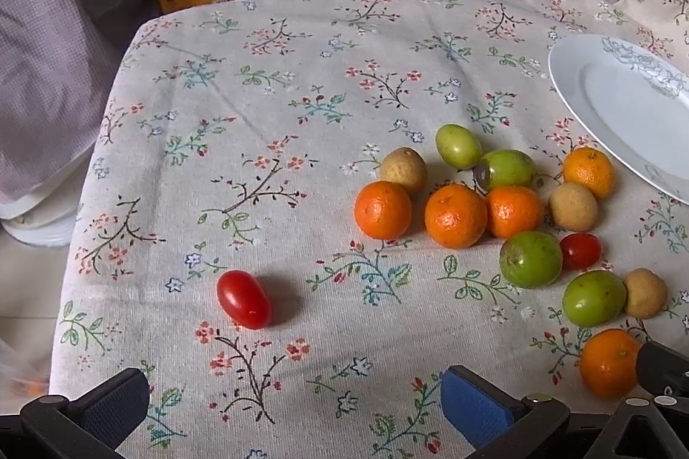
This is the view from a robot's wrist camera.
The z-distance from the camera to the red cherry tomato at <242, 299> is 20.2 cm.
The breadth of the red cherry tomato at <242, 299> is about 2.0 cm.
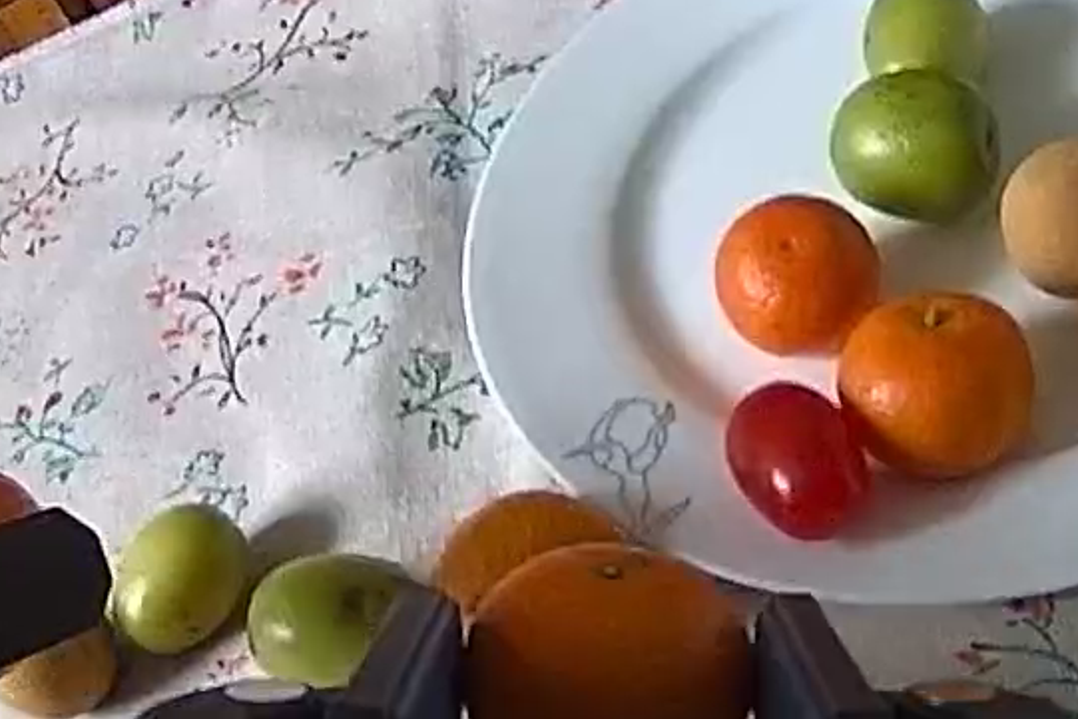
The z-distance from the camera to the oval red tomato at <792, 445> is 23.2 cm.
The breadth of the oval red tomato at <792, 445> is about 2.6 cm.
